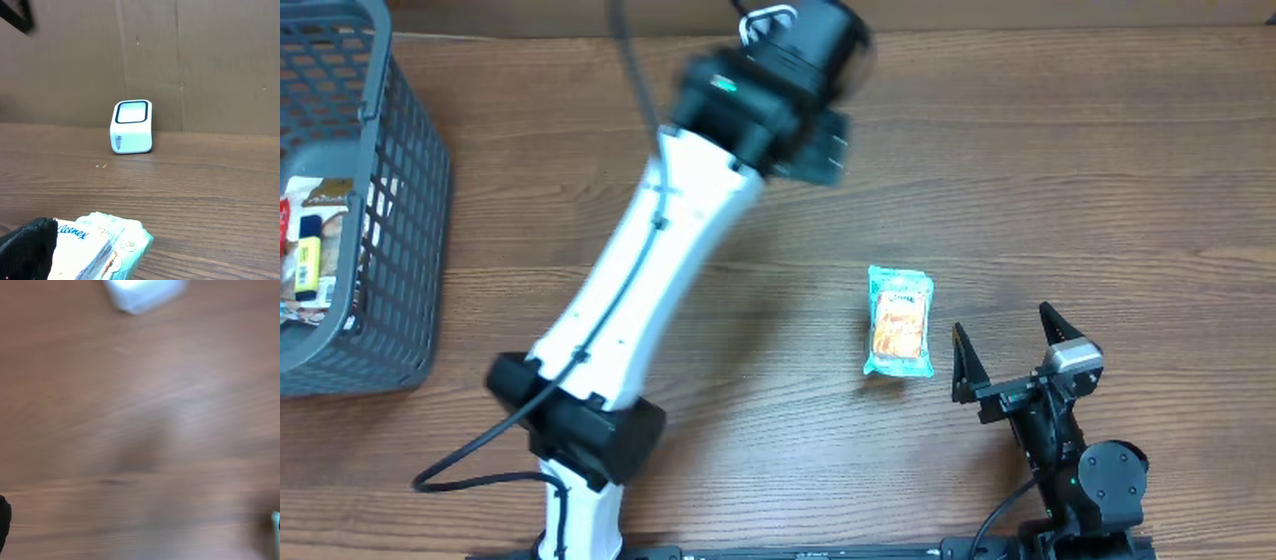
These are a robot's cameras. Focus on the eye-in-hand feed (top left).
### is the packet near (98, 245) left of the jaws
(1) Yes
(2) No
(1)

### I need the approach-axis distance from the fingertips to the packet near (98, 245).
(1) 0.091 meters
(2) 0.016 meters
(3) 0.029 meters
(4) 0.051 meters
(4)

